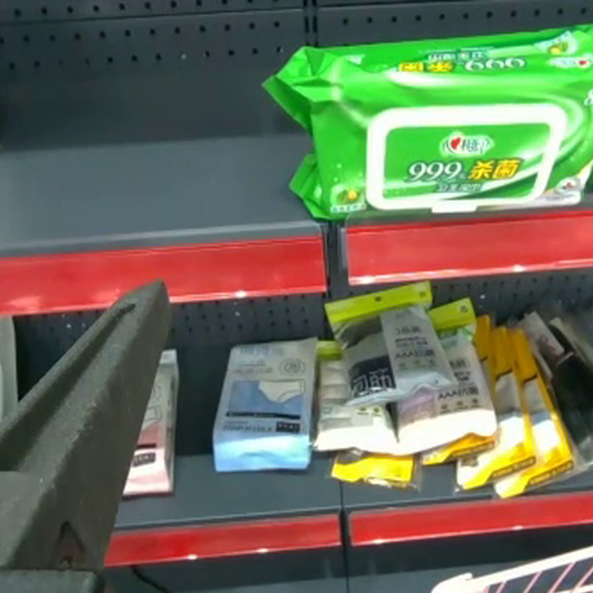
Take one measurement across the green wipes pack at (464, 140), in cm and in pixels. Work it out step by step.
Real size ~ 10.2 cm
Edges: (456, 39), (471, 212)
Size in pixels = sqrt((471 - 456)**2 + (212 - 39)**2) = 174 px
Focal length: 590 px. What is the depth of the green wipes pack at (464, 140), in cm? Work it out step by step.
Distance = focal length * real size / size in pixels = 590 * 10.2 / 174 = 34.6 cm
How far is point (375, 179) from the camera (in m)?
0.348
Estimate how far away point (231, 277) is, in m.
0.390
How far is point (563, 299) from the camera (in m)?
0.841
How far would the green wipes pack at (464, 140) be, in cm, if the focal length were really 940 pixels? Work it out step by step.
Distance = focal length * real size / size in pixels = 940 * 10.2 / 174 = 55.1 cm
